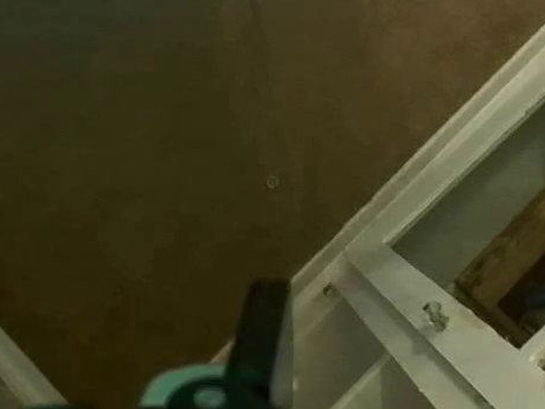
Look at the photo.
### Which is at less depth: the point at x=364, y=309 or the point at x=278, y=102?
Pretty sure it's the point at x=364, y=309.

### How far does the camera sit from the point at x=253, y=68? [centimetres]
146 centimetres from the camera.

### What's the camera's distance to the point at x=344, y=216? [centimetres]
Looks like 155 centimetres.

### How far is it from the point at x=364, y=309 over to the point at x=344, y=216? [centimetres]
31 centimetres or so.

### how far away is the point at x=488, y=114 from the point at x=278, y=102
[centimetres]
The distance is about 36 centimetres.

